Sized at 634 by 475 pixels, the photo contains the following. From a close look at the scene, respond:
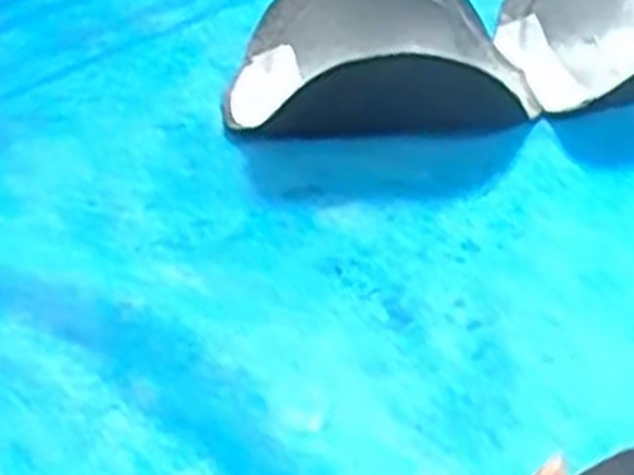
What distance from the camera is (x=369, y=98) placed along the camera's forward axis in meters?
0.438

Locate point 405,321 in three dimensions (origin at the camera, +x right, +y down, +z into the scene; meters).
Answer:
(0.032, 0.031, 0.375)

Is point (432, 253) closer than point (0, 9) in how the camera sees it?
Yes

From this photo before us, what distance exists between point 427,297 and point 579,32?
7.97 inches

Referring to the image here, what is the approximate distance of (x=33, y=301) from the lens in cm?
37.1

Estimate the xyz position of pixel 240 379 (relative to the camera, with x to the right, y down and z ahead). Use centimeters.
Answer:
(-2.5, 4.7, 33.8)

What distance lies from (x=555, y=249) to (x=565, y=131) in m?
0.080

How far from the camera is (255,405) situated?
328mm

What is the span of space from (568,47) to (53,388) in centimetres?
29.9

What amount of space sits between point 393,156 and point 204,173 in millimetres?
82

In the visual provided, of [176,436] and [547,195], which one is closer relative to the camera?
[176,436]

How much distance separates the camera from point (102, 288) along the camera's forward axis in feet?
1.217

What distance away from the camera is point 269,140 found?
17.53 inches

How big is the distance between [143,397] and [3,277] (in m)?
0.077

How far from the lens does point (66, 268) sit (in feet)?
1.269

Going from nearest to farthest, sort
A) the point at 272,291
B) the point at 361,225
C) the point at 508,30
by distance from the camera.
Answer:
the point at 272,291, the point at 361,225, the point at 508,30

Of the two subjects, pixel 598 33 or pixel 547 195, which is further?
pixel 598 33

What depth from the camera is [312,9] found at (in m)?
0.484

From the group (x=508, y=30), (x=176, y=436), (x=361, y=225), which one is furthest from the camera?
(x=508, y=30)

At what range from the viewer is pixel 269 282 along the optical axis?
0.379m

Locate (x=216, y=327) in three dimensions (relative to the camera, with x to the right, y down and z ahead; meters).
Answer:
(-0.035, 0.031, 0.357)

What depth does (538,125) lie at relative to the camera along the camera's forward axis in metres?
0.463

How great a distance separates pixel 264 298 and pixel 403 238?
71mm
